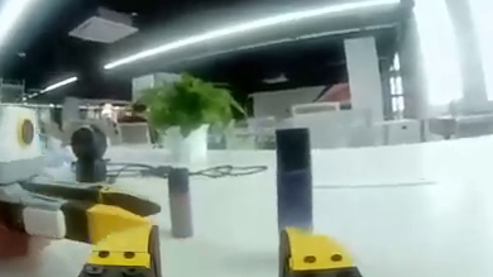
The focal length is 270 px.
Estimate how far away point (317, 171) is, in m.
0.604
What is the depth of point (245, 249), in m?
0.238
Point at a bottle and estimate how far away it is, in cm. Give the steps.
Location: (292, 177)
Edge pixels: (277, 179), (312, 179)
Apparent span = 312 − 277 = 35 px
Real span ≈ 2.9 cm
Distance from the camera = focal length × real span / apparent span = 270 × 2.9 / 35 = 22.4 cm
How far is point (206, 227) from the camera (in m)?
0.310
